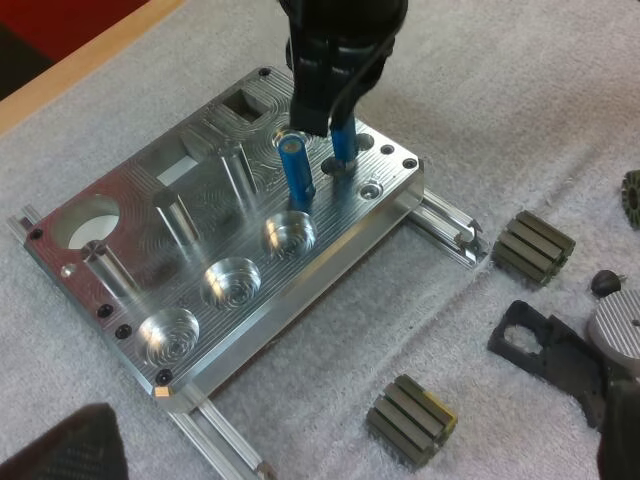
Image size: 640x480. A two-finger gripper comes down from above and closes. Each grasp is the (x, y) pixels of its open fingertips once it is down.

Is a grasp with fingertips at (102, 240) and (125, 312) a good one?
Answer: Yes

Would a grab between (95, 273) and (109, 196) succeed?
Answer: No

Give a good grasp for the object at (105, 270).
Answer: [[89, 295], [139, 257]]

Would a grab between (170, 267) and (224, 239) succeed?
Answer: No

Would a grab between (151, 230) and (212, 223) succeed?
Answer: Yes

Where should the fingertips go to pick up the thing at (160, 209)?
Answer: [[155, 240], [207, 212]]

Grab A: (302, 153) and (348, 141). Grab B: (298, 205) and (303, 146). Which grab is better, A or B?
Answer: B

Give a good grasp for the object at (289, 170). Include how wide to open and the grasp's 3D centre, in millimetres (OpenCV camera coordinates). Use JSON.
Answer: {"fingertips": [[271, 175], [327, 175]], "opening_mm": 39, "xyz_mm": [-23, -52, 413]}

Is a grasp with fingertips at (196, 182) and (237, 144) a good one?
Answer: No

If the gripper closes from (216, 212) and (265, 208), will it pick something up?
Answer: No

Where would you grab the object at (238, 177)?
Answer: [[214, 188], [266, 168]]

